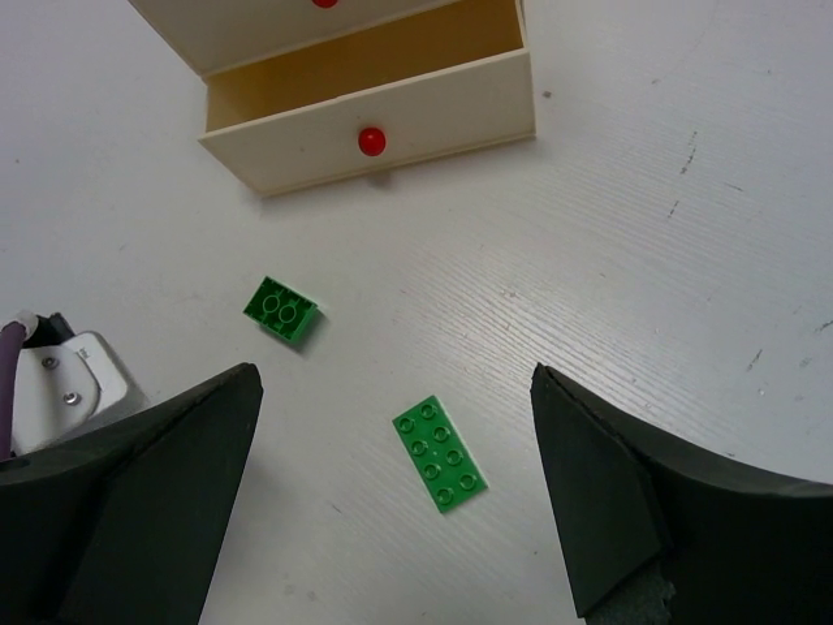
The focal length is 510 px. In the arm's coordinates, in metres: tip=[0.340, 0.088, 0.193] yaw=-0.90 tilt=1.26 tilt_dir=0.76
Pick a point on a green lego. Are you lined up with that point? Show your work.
Green lego: pixel (452, 478)
Going straight down, the gripper lands at: (482, 447)
Offset right in the image ~ -0.019 m
Offset up in the image ~ -0.019 m
Image right, in the arm's axes = (cos(yaw), sin(yaw)) = (cos(-0.90), sin(-0.90)) = (0.622, -0.783)
Image up, in the arm's axes = (-sin(yaw), cos(yaw)) = (0.783, 0.622)
Move = offset right * image right + offset up * image up = -0.019 * (0.622, -0.783) + (-0.019) * (0.783, 0.622) = (-0.027, 0.003) m
New position = tip + move = (0.340, 0.088) + (-0.027, 0.003) = (0.313, 0.091) m
Distance to move = sqrt((-0.027)**2 + 0.003**2) = 0.027 m
Lined up (within 0.02 m)? 0.027 >= 0.02, so no
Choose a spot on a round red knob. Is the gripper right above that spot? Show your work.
Round red knob: pixel (371, 137)
Going straight down, the gripper lands at: (482, 447)
Offset right in the image ~ -0.061 m
Offset up in the image ~ 0.202 m
Image right, in the arm's axes = (cos(yaw), sin(yaw)) = (cos(-0.90), sin(-0.90)) = (0.622, -0.783)
Image up, in the arm's axes = (-sin(yaw), cos(yaw)) = (0.783, 0.622)
Move = offset right * image right + offset up * image up = -0.061 * (0.622, -0.783) + 0.202 * (0.783, 0.622) = (0.120, 0.173) m
New position = tip + move = (0.340, 0.088) + (0.120, 0.173) = (0.460, 0.261) m
Distance to move = sqrt(0.120**2 + 0.173**2) = 0.211 m
Lined up (within 0.02 m)? 0.211 >= 0.02, so no
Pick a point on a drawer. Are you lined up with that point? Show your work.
Drawer: pixel (437, 78)
Going straight down, the gripper lands at: (482, 447)
Offset right in the image ~ -0.008 m
Offset up in the image ~ 0.208 m
Image right, in the arm's axes = (cos(yaw), sin(yaw)) = (cos(-0.90), sin(-0.90)) = (0.622, -0.783)
Image up, in the arm's axes = (-sin(yaw), cos(yaw)) = (0.783, 0.622)
Move = offset right * image right + offset up * image up = -0.008 * (0.622, -0.783) + 0.208 * (0.783, 0.622) = (0.158, 0.136) m
New position = tip + move = (0.340, 0.088) + (0.158, 0.136) = (0.498, 0.224) m
Distance to move = sqrt(0.158**2 + 0.136**2) = 0.208 m
Lined up (within 0.02 m)? 0.208 >= 0.02, so no
